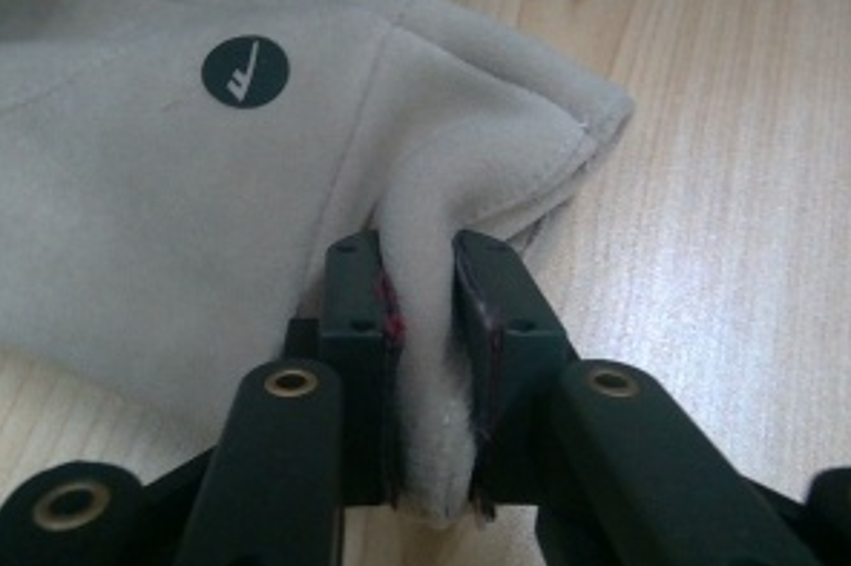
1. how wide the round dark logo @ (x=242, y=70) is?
0.02 meters
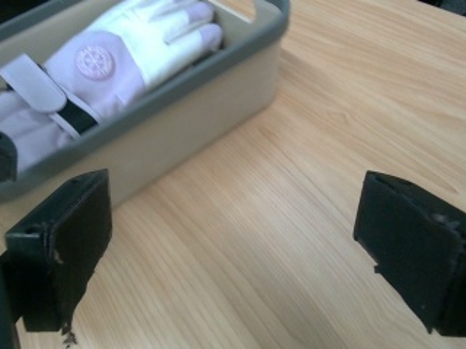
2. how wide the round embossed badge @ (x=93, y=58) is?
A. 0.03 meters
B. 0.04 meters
A. 0.03 meters
